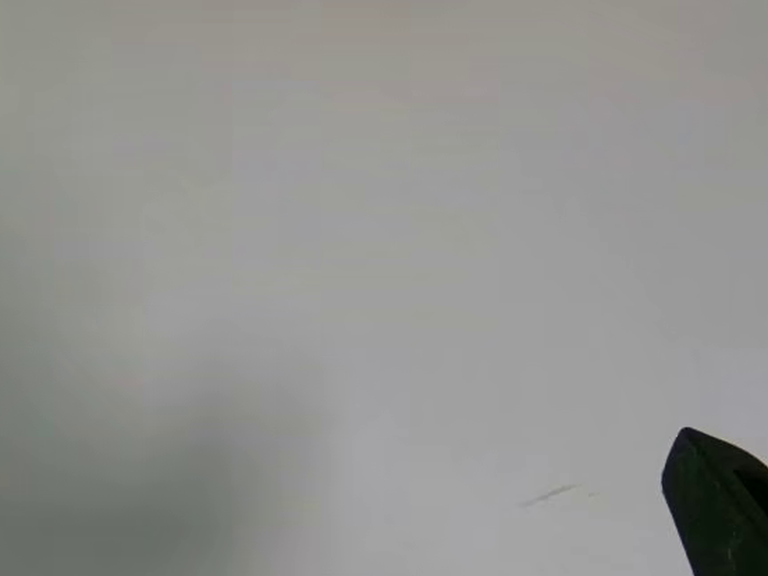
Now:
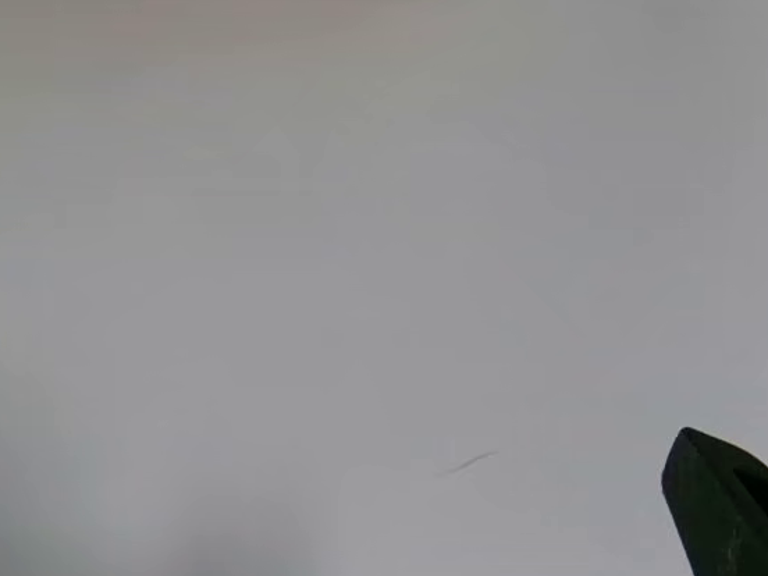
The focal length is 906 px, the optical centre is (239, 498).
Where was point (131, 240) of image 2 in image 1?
[214, 218]
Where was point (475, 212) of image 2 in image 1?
[584, 207]
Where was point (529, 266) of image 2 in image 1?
[635, 275]
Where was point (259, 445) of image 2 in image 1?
[335, 460]
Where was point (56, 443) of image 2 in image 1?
[126, 444]
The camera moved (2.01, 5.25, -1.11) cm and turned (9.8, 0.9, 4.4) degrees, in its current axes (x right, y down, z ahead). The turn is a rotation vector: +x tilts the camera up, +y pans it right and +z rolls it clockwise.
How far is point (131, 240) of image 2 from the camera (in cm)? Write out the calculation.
Match in image 1: (214, 218)
Lens distortion: small
Corrected for the turn = (214, 218) rotated by (-9.8, -0.9, -4.4) degrees = (186, 384)
Disparity in y = 384 - 240 = 144 px
Pixels from centre = 384 - 498 = -114 px
Depth = (focal length * move down - pixels from centre * move ahead) / disparity = (906 * 5.25 - (-114) * (-1.11)) / 144 = (4756.5 - 126.54) / 144 = 4629.96 / 144 = 32.2 cm
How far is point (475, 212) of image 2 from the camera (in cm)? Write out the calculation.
Match in image 1: (584, 207)
Lens distortion: small
Corrected for the turn = (584, 207) rotated by (-9.8, -0.9, -4.4) degrees = (538, 348)
Disparity in y = 348 - 212 = 136 px
Pixels from centre = 348 - 498 = -150 px
Depth = (focal length * move down - pixels from centre * move ahead) / disparity = (906 * 5.25 - (-150) * (-1.11)) / 136 = (4756.5 - 166.5) / 136 = 4590 / 136 = 33.8 cm
